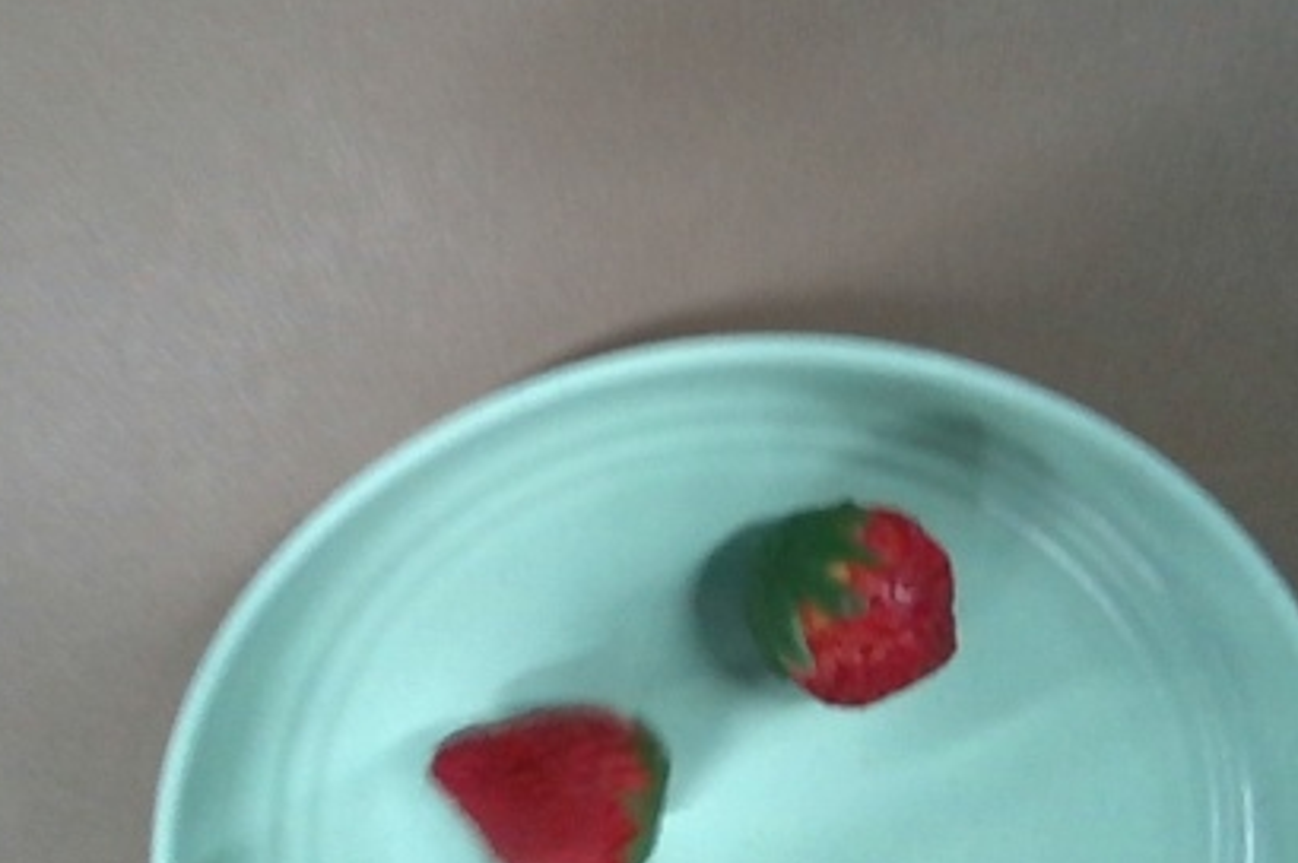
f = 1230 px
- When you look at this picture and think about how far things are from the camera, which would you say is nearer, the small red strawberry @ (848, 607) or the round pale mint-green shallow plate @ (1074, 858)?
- The small red strawberry.
